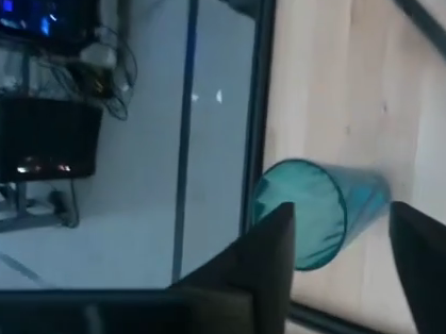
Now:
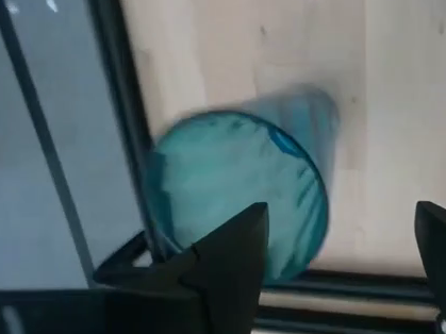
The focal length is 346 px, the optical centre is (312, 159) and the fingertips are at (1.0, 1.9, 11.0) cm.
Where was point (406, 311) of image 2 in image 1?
out of view
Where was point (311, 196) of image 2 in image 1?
[336, 239]
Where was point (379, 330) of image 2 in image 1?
out of view
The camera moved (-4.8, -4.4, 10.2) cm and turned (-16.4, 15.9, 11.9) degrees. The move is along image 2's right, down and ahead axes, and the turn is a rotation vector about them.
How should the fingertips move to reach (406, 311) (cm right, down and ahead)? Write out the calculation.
In image 1: out of view, so can't triangulate
Depth by eye: about 32.2 cm
Right of the camera = (x - centre x) * depth / focal length = (406 - 312) * 32.2 / 346 = 8.7 cm
Down from the camera = (y - centre y) * depth / focal length = (311 - 159) * 32.2 / 346 = 14.1 cm
From the fingertips = (right, down, depth) - fingertips = (8.7, 14.1, 32.2) - (1.0, 1.9, 11.0) = (7.7, 12.2, 21.2) cm
Would the fingertips close on that exact spot? no
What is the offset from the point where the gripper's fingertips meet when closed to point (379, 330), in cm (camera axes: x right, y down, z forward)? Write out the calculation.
In image 1: out of view, so can't triangulate
Depth by eye: about 33.0 cm
Right of the camera = (x - centre x) * depth / focal length = (379 - 312) * 33.0 / 346 = 6.4 cm
Down from the camera = (y - centre y) * depth / focal length = (330 - 159) * 33.0 / 346 = 16.3 cm
From the fingertips = (right, down, depth) - fingertips = (6.4, 16.3, 33.0) - (1.0, 1.9, 11.0) = (5.4, 14.4, 22.0) cm
Would the fingertips close on that exact spot? no
